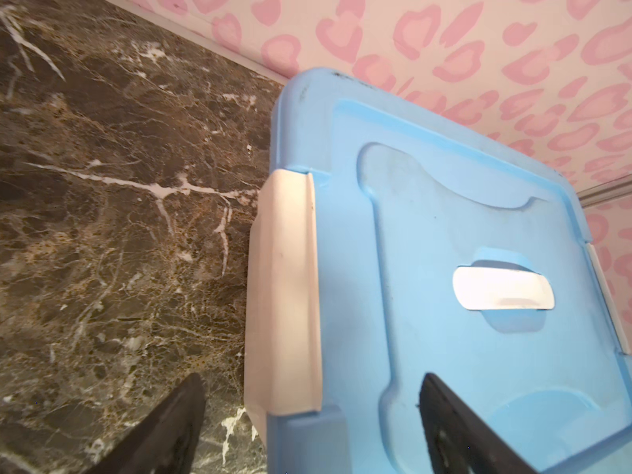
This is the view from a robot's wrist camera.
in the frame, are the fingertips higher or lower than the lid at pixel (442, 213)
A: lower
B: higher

A

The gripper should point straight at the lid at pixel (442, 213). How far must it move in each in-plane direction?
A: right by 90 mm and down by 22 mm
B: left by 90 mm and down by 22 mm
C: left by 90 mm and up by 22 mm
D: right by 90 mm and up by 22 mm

D

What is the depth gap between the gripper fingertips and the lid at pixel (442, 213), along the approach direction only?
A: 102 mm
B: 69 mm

A

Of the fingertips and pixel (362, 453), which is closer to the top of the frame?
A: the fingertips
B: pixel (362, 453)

A

